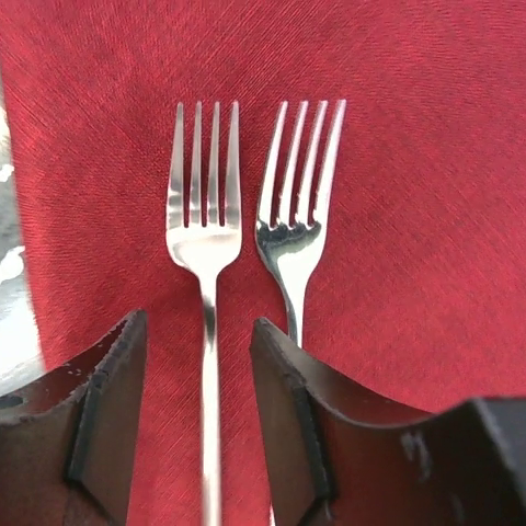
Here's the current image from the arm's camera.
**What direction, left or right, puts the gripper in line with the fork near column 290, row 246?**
For the fork near column 290, row 246, it's right.

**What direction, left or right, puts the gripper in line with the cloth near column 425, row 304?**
For the cloth, it's right.

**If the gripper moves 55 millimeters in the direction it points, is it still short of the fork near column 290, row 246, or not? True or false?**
false

